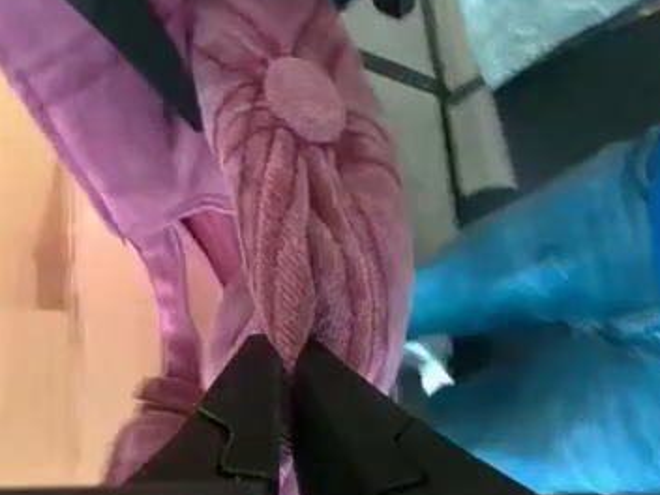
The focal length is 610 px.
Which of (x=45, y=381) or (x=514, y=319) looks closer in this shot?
(x=45, y=381)

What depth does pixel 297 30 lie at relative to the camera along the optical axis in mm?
125

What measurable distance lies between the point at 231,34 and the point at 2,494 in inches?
4.07

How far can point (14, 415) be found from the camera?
21.7 centimetres

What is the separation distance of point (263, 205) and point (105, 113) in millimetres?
58

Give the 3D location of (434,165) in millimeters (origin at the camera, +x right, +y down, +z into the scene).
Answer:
(326, -263, 2049)

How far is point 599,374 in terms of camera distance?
76.2 cm

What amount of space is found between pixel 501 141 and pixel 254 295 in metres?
2.298

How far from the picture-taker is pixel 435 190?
2025 mm

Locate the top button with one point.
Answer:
(299, 96)

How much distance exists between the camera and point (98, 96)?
0.451 feet

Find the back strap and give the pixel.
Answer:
(160, 390)

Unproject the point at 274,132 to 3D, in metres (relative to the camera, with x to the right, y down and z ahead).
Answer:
(-0.010, -0.021, 0.111)

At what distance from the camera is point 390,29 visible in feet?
6.772

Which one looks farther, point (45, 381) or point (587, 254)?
point (587, 254)

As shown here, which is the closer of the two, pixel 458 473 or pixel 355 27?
pixel 458 473

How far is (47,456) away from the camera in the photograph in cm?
22.3

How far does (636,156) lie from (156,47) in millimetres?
713

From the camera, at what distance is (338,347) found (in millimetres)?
108
